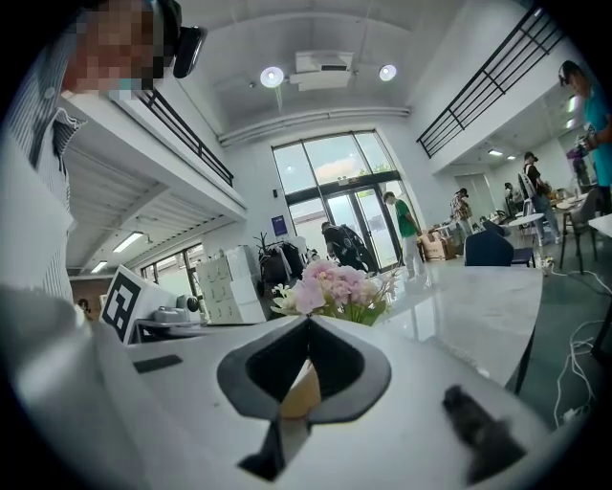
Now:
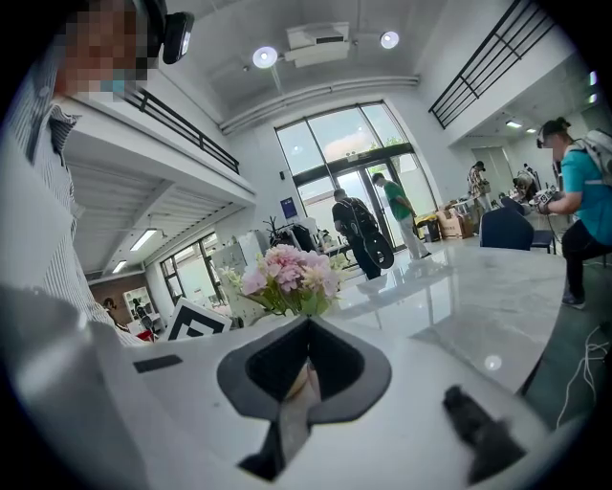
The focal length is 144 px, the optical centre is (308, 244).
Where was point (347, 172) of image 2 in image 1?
[337, 195]
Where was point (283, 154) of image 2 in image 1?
[277, 173]
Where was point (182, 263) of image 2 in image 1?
[163, 272]
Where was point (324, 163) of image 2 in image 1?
[316, 185]
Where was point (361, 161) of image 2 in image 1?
[351, 185]
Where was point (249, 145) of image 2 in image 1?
[245, 161]
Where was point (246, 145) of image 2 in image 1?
[242, 160]
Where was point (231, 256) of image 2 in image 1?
[217, 269]
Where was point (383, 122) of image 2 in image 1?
[374, 149]
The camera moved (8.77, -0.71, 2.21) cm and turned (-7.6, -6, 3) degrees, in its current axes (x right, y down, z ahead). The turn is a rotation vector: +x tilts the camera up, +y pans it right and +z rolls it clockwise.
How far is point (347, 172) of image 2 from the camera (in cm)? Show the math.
Match in image 1: (337, 195)
Lens distortion: small
Without the rotation = (337, 195) rotated by (7.6, 6, -3) degrees = (352, 169)
Parallax in x = 352 − 347 = 5 px, too small to triangulate
Estimated depth ≈ 346.3 cm
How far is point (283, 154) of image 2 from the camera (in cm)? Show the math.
Match in image 1: (277, 173)
Lens distortion: too large to triangulate
Estimated depth ≈ 338.0 cm
